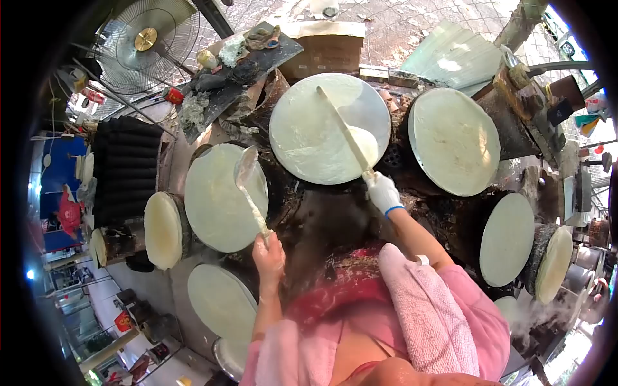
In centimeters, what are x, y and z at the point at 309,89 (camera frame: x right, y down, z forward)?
(-4.9, -38.6, 57.7)

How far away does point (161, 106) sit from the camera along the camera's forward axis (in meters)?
1.546

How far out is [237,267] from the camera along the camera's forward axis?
2.394 ft

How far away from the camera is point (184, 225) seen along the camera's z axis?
0.752m

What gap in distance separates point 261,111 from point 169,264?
0.830 metres

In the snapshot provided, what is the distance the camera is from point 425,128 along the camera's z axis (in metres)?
0.548

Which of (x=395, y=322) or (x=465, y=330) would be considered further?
(x=395, y=322)

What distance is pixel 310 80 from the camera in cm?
58.2

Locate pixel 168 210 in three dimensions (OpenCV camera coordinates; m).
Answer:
(-0.687, 0.023, 0.677)

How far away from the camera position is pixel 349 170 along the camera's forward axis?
23.50 inches

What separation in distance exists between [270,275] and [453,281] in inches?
14.12

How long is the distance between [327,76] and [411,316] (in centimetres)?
70.1

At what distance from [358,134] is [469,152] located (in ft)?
1.298

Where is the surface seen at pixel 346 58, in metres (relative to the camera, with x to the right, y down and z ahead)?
(0.177, -1.139, 1.216)

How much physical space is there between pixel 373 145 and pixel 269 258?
0.427 m

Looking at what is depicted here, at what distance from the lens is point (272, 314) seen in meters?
0.386

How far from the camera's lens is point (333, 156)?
0.587 meters

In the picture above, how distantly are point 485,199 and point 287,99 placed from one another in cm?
86.9

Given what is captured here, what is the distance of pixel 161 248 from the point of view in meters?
0.689
